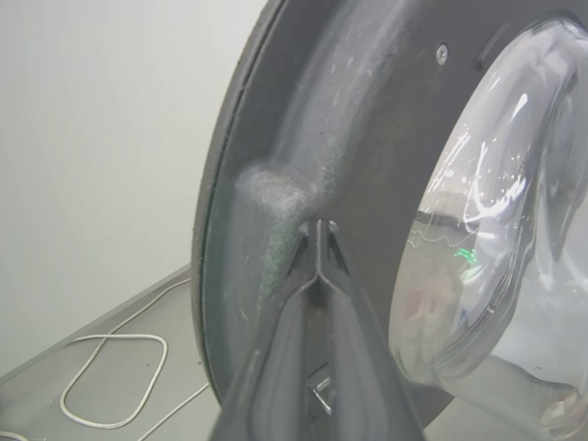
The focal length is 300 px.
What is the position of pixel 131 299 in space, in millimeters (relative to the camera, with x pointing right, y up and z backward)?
(-420, -205, -825)

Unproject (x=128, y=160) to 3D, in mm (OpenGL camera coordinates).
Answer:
(-357, 132, -683)

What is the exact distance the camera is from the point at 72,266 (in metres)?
0.708

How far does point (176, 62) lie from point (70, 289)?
1.841 ft

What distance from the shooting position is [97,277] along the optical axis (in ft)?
2.453

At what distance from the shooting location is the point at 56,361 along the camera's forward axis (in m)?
0.774

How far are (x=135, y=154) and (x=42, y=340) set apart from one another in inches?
19.05

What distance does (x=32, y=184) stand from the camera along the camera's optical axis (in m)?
0.606

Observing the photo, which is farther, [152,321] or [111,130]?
[152,321]

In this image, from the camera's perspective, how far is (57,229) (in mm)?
664

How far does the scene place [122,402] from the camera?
2.192ft

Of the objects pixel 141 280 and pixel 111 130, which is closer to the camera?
pixel 111 130

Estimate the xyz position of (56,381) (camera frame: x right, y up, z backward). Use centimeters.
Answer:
(-54.4, -37.0, -72.7)

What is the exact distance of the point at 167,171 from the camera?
73.8cm

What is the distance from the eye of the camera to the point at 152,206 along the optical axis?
2.463 feet

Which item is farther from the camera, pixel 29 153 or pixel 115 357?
pixel 115 357

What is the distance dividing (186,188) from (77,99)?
0.916ft

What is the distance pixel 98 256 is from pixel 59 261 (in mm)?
73

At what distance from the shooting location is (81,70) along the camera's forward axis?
1.892 feet

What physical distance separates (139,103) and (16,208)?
30.5cm

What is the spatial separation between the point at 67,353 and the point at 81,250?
29.3 cm
